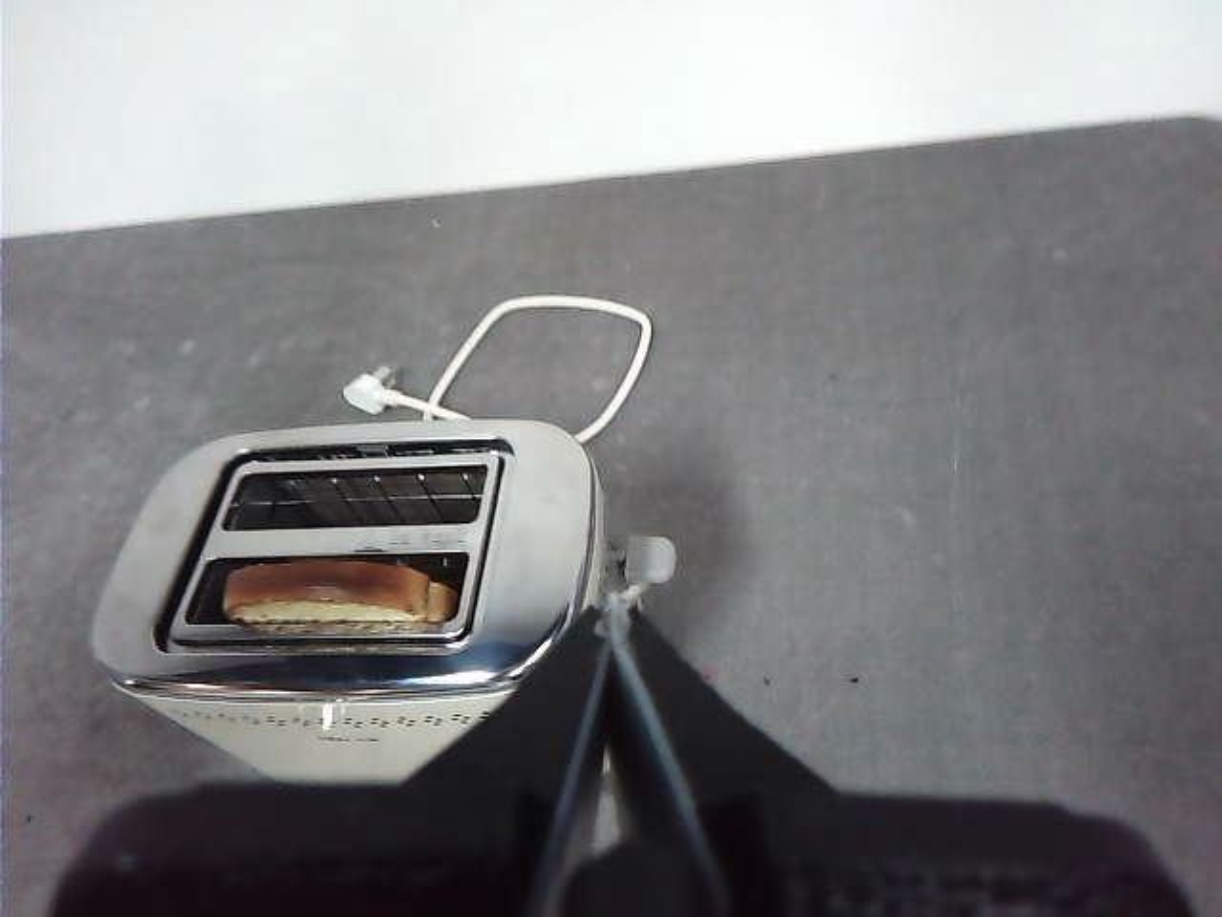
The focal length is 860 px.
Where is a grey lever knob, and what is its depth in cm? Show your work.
Location: (650, 558)
Endpoints: (650, 537), (650, 585)
Span in the image = 585 − 537 = 48 px
Real span ≈ 2.6 cm
Distance = focal length × real span / span in the image = 860 × 2.6 / 48 = 46.6 cm
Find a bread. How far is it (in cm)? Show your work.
Location: (340, 595)
Endpoints: (224, 594), (455, 594)
Span in the image = 455 − 224 = 231 px
Real span ≈ 9.9 cm
Distance = focal length × real span / span in the image = 860 × 9.9 / 231 = 36.9 cm
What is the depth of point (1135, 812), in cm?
45.8
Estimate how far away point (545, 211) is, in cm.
83.8
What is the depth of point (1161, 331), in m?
0.631
